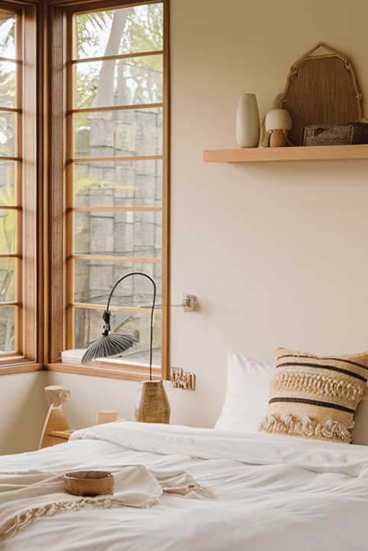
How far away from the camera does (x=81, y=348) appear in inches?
241

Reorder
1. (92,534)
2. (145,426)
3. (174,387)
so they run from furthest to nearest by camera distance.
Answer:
(174,387) → (145,426) → (92,534)

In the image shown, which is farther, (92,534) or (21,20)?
(21,20)

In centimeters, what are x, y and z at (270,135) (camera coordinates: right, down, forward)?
(37, -60, 517)

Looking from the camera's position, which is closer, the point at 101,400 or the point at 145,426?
the point at 145,426

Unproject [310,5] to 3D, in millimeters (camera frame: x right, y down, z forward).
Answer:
(540, -1146, 5171)

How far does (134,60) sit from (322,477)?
2628 mm

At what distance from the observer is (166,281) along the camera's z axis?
570 centimetres

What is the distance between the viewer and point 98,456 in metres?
4.47

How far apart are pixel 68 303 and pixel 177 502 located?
2582mm

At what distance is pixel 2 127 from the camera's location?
608 centimetres

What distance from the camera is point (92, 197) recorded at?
608cm

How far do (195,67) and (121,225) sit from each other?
0.89 metres

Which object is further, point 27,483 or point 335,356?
point 335,356

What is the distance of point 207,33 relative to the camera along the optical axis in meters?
5.52

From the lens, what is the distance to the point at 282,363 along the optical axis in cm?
486

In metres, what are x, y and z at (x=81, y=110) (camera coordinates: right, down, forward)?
(-0.52, -0.84, 6.11)

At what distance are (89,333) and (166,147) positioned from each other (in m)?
1.07

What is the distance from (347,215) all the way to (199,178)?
32.1 inches

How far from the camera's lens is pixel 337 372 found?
4.65 m

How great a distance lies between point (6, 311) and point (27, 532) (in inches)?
109

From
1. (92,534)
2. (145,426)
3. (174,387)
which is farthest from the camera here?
(174,387)

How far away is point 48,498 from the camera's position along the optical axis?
369cm
